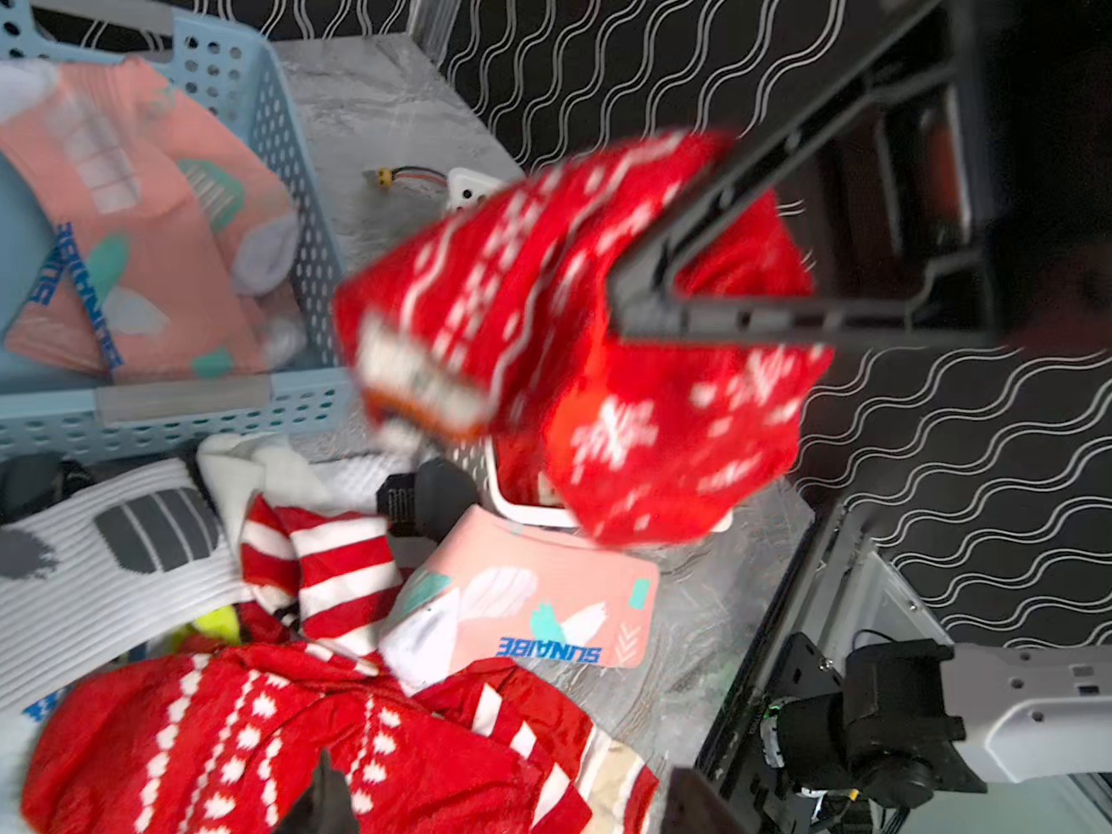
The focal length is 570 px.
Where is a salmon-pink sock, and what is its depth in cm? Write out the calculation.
Pixel: (148, 277)
Endpoints: (60, 252), (184, 176)
Size in pixels = √((184 − 60)² + (252 − 176)²) = 145 px
True size ≈ 8.2 cm
Depth = focal length × true size / size in pixels = 570 × 8.2 / 145 = 32.2 cm
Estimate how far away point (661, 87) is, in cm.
58.3
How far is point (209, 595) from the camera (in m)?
0.290
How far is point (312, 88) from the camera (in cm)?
55.3
